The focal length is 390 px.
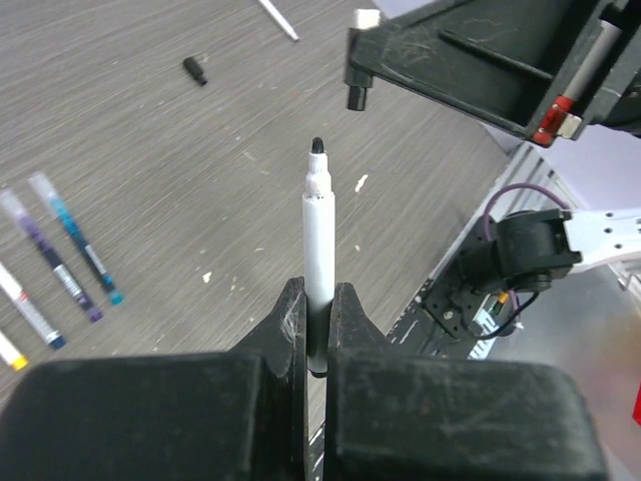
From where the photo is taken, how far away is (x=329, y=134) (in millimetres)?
520

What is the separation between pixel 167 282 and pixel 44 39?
0.285m

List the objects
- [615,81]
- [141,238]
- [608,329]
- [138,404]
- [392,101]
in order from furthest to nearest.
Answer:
[608,329], [392,101], [141,238], [615,81], [138,404]

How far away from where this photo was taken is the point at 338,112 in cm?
53.8

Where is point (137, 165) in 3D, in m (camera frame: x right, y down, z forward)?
(-0.190, -0.079, 0.404)

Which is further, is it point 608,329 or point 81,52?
point 608,329

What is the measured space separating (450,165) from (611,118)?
16.61 inches

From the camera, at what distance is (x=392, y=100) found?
23.23 inches

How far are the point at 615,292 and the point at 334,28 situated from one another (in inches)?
25.52

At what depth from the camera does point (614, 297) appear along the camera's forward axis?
0.673 m

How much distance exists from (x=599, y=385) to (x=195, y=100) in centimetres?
70.0

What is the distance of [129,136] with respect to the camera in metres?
0.409

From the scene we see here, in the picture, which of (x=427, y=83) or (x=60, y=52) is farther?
(x=60, y=52)

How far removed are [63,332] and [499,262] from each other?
0.466 metres

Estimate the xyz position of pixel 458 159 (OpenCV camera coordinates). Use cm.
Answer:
(21.5, -12.9, 61.2)

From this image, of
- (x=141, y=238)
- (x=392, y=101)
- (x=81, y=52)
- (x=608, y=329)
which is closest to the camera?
(x=141, y=238)

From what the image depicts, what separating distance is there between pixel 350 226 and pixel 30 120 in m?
0.351

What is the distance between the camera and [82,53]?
0.415 meters

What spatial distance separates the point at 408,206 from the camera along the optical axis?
540mm

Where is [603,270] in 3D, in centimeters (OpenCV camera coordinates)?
(49.6, 4.9, 68.2)

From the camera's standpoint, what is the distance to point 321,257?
114 mm

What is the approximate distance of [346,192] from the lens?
503 millimetres

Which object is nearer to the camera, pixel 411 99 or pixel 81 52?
pixel 81 52
